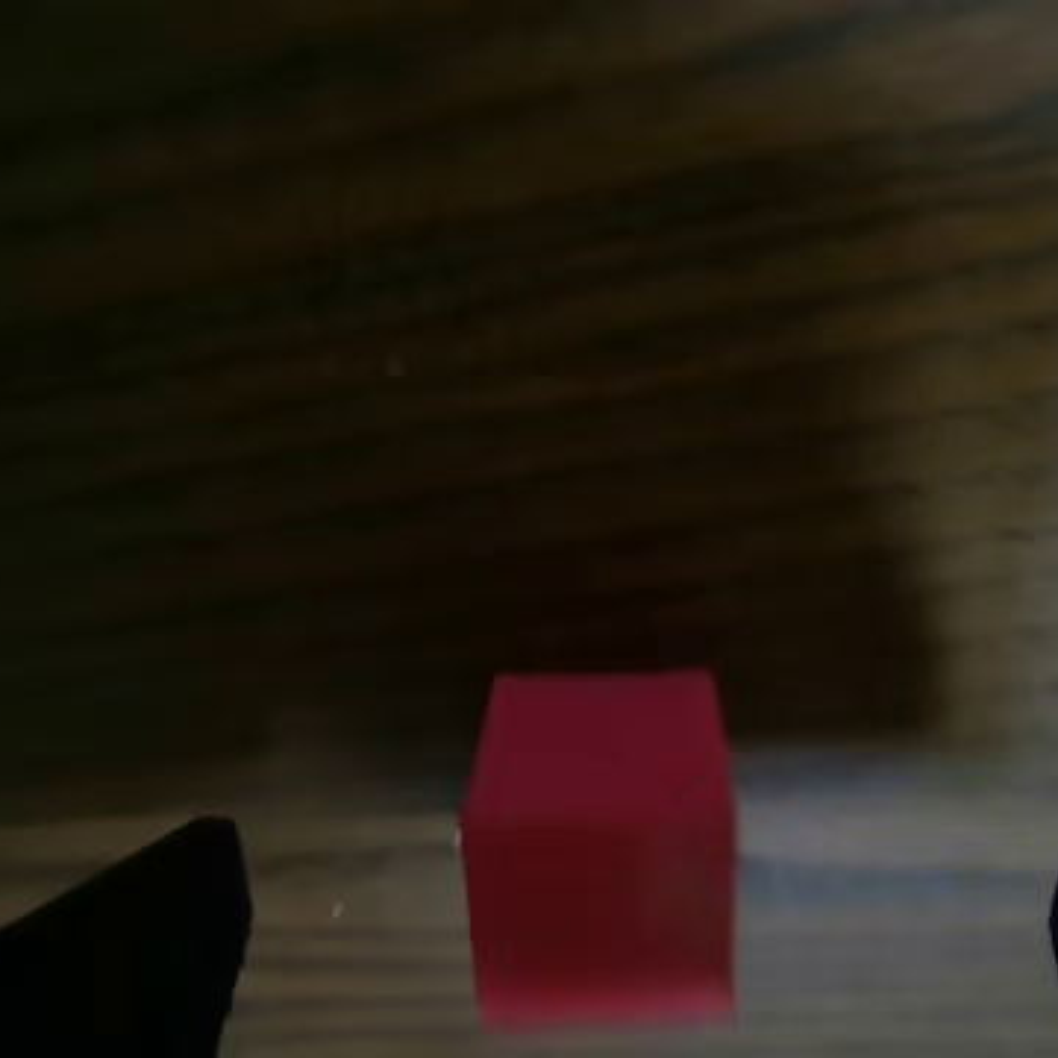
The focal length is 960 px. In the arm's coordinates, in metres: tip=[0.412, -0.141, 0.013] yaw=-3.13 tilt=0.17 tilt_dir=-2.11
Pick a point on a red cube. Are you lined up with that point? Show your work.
Red cube: pixel (598, 841)
Where the gripper would land: (639, 883)
Offset right in the picture ≈ -0.004 m
Offset up in the picture ≈ 0.010 m
Picture right, in the arm's axes = (cos(yaw), sin(yaw)) = (cos(-3.13), sin(-3.13)) = (-1.000, -0.012)
Picture up, in the arm's axes = (-sin(yaw), cos(yaw)) = (0.012, -1.000)
Move = offset right × picture right + offset up × picture up = -0.004 × (-1.000, -0.012) + 0.010 × (0.012, -1.000) = (0.004, -0.010) m
Goal = tip + move = (0.412, -0.141) + (0.004, -0.010) = (0.416, -0.151) m
Distance to move = √(0.004² + (-0.010)²) = 0.011 m
Lined up (within 0.02 m)? 0.011 < 0.02, so yes
